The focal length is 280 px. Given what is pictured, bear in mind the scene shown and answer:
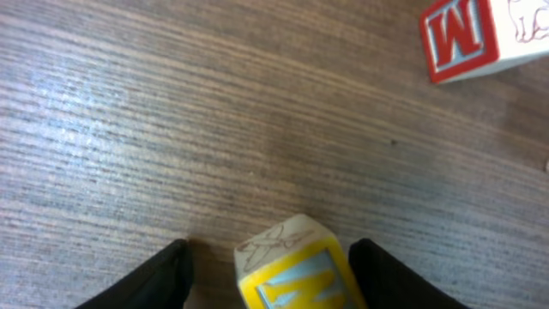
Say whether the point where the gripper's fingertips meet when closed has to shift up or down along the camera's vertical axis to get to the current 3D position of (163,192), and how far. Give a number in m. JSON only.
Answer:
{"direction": "up", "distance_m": 0.020}

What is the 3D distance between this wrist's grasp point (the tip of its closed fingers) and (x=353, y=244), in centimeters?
3.6

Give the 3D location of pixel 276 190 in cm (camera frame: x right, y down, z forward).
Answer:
(0.1, 1.4, 10.7)

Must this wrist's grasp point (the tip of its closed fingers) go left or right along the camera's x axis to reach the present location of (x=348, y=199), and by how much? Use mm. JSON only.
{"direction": "right", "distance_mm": 31}

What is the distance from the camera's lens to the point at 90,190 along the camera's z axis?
0.313ft

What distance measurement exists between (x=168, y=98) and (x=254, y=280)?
0.07 meters

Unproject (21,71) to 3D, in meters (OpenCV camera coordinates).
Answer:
(-0.085, -0.028, 0.093)

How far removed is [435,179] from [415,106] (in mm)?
33

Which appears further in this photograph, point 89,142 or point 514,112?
point 514,112

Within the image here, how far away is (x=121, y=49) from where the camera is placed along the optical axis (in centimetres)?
9.9

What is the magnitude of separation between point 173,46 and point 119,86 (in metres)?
0.02

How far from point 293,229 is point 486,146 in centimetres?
9.8

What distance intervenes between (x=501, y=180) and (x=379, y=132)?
2.51 inches

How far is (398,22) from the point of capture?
118 mm

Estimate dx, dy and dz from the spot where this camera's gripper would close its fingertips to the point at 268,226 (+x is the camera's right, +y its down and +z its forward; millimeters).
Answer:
(-1, -7, 10)

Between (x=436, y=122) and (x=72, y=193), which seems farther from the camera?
(x=436, y=122)

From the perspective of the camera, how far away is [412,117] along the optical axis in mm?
118

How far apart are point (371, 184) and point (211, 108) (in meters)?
0.07

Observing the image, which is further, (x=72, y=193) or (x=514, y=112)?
(x=514, y=112)

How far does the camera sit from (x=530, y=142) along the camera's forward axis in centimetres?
12.8

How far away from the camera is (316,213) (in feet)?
0.36

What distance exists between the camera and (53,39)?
95mm

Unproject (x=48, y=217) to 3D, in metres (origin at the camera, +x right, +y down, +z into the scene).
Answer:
(-0.076, 0.021, 0.093)

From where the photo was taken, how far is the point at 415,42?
0.12 meters

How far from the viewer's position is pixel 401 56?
11.8cm
